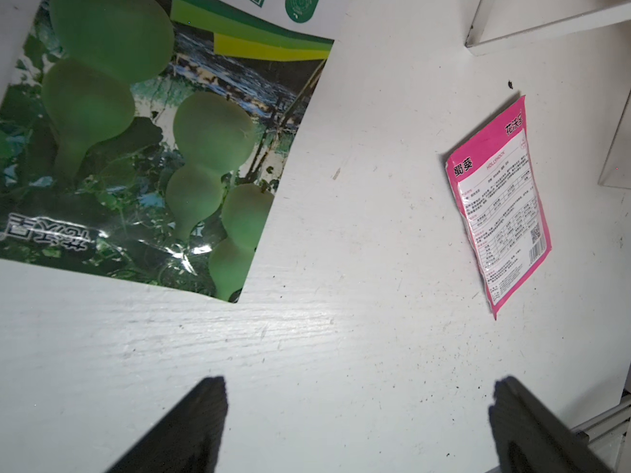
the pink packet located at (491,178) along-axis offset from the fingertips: 205 mm
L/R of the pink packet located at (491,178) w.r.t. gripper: Right
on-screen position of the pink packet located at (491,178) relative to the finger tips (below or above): Above
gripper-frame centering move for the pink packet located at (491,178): 117 mm to the right, 21 mm down
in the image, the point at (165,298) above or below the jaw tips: Above
